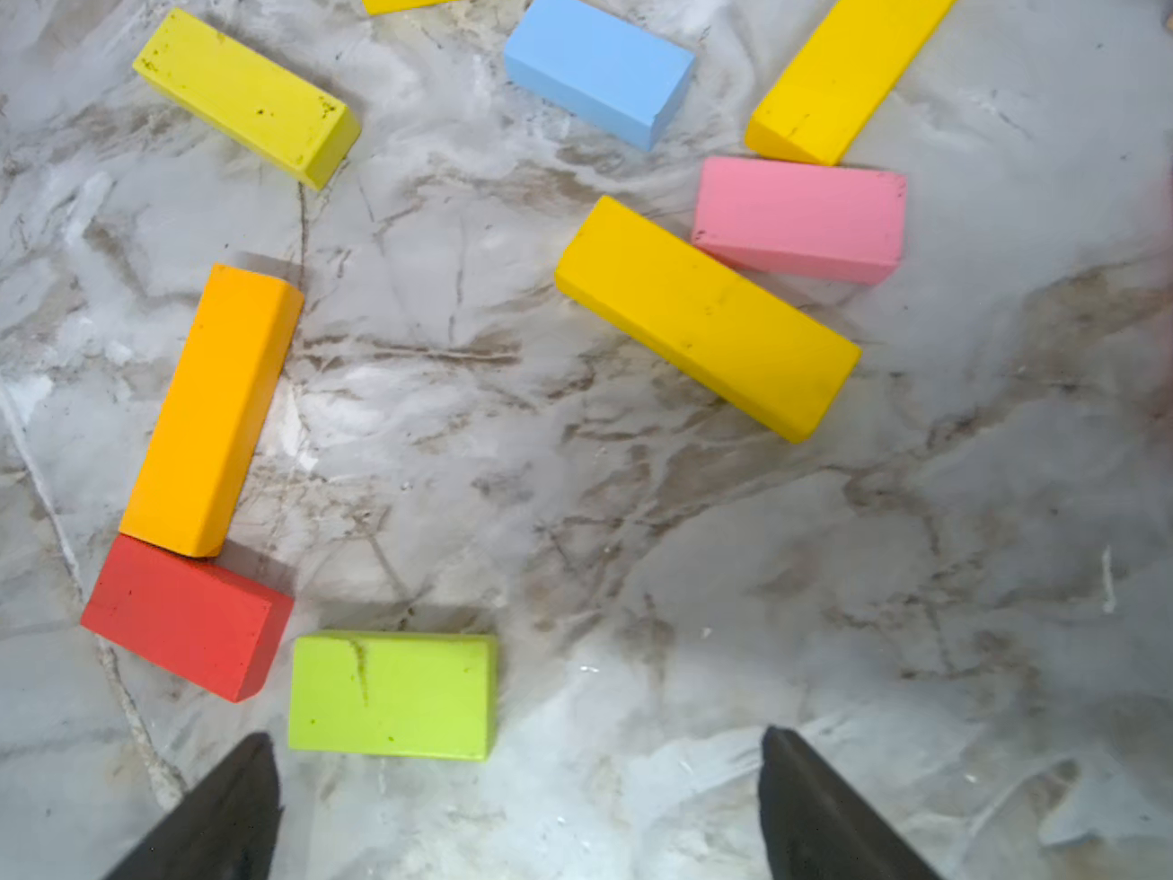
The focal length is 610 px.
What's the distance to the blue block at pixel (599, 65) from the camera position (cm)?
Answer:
20.2 centimetres or so.
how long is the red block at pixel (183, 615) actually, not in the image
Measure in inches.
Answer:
It's 2.5 inches long.
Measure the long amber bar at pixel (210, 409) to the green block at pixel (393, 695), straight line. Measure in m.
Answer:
Around 0.105 metres.
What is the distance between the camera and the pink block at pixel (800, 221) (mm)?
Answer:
Maybe 183 millimetres.
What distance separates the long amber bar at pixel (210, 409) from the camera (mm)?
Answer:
The camera is 200 millimetres from the long amber bar at pixel (210, 409).
